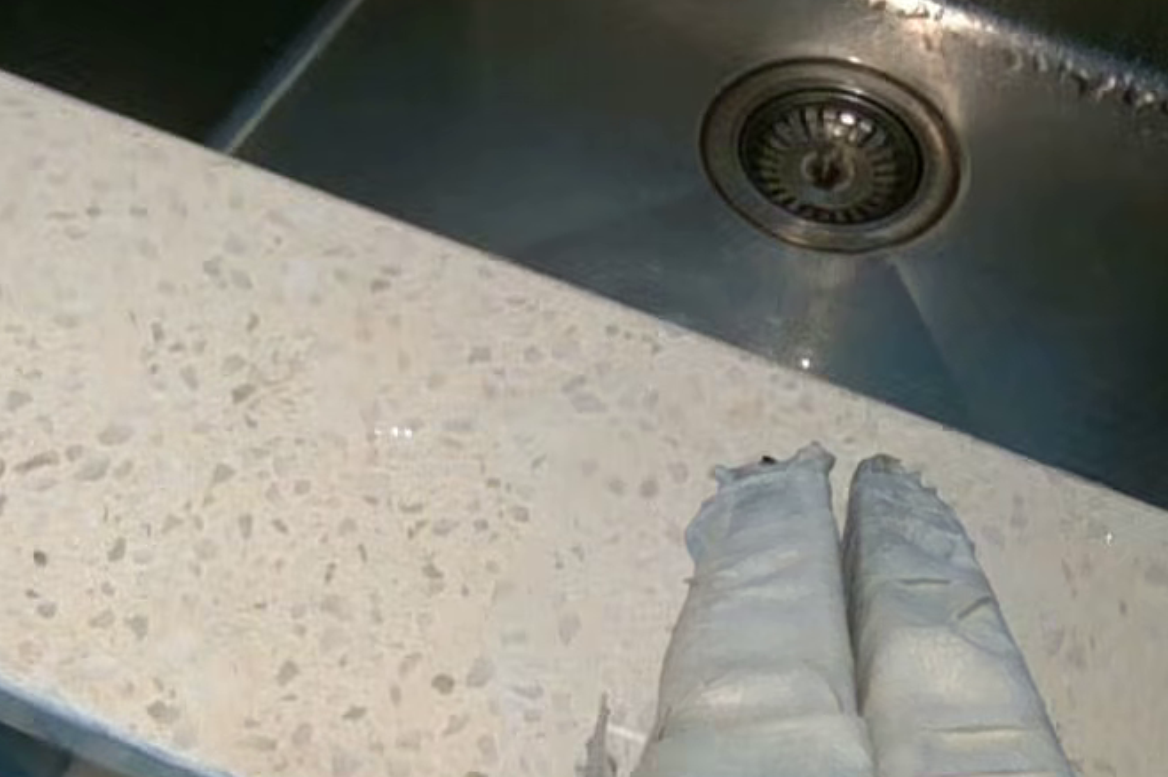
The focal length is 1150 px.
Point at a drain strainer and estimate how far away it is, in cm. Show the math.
Position in the image: (829, 153)
Edges: (703, 156), (955, 156)
Size in pixels = 955 - 703 = 252 px
Real size ≈ 11.7 cm
Distance from the camera = focal length × real size / size in pixels = 1150 × 11.7 / 252 = 53.4 cm
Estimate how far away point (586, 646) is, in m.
0.169
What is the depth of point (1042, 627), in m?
0.168
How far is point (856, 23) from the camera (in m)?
0.564
